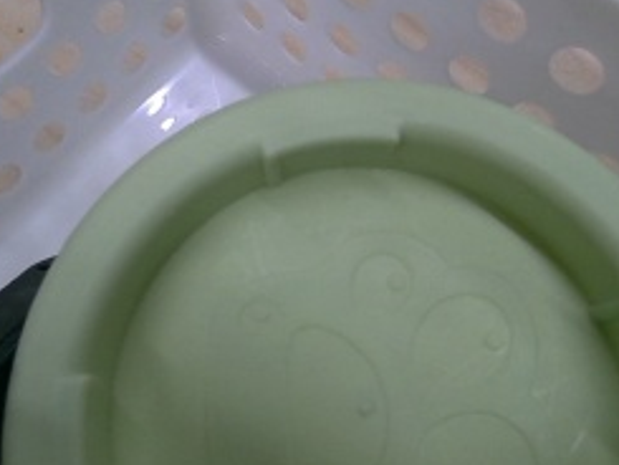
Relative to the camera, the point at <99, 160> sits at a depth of 14.1 cm.
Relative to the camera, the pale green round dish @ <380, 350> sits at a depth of 6.3 cm.
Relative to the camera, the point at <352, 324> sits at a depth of 6.3 cm.
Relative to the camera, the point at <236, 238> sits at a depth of 6.6 cm.
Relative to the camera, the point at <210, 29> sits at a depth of 14.6 cm.
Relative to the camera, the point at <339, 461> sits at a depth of 6.0 cm.
